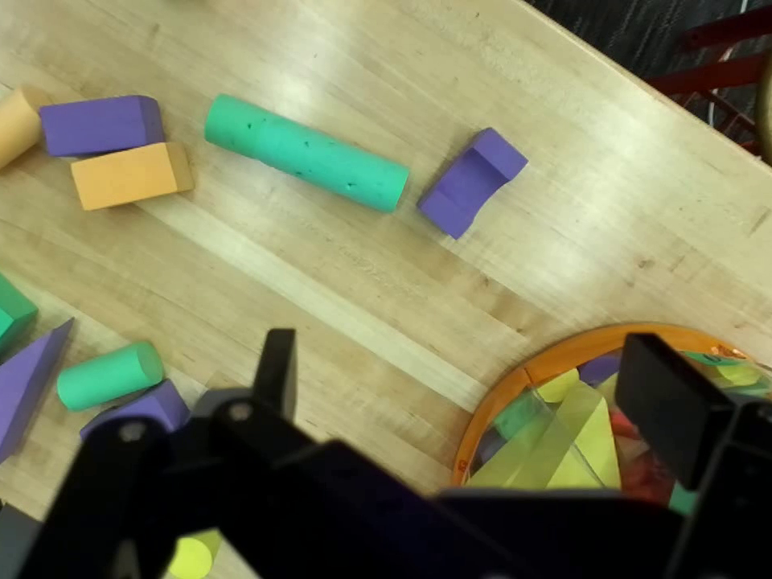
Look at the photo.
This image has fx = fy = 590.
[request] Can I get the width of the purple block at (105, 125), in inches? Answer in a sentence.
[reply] To fit around the purple block at (105, 125), the fingers should spread 1.5 inches.
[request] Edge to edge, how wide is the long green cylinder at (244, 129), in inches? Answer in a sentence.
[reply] From the image, the width of the long green cylinder at (244, 129) is estimated at 1.5 inches.
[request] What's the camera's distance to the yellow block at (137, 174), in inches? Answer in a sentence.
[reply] Relative to the camera, the yellow block at (137, 174) sits at a depth of 17.6 inches.
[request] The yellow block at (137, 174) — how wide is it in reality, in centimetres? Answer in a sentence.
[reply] The breadth of the yellow block at (137, 174) is about 3.8 centimetres.
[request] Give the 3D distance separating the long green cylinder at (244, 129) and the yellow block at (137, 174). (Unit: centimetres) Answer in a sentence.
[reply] The distance from the long green cylinder at (244, 129) to the yellow block at (137, 174) is 8.8 centimetres.
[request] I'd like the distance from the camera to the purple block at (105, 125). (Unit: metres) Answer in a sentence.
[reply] Measured from the camera, the purple block at (105, 125) is 0.442 metres away.
